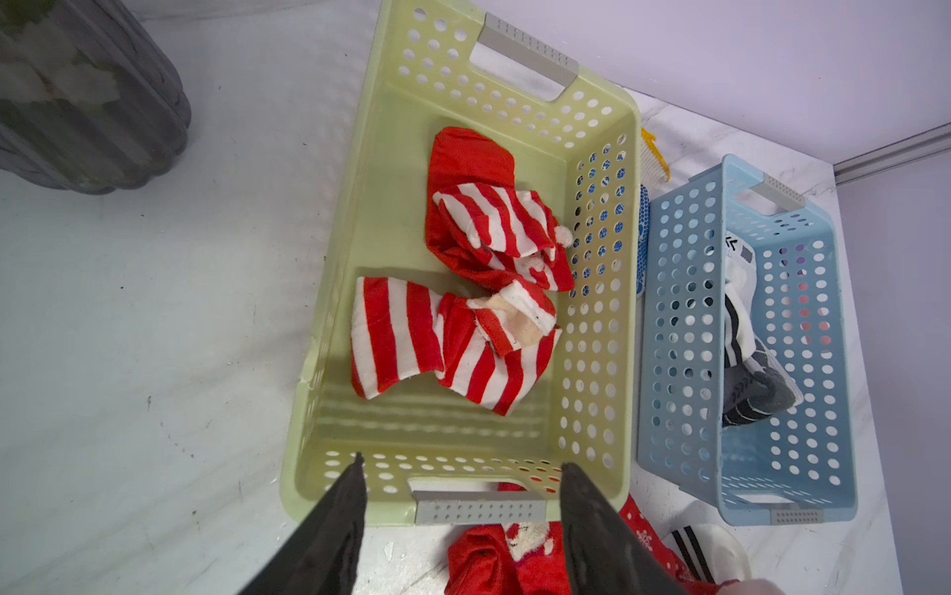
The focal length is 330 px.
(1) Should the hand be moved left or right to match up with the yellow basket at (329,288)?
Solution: left
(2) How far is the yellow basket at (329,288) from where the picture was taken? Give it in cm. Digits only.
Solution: 16.8
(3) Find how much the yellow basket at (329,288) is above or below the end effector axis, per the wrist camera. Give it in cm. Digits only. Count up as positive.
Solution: 1.4
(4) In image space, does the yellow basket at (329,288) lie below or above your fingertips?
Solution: above
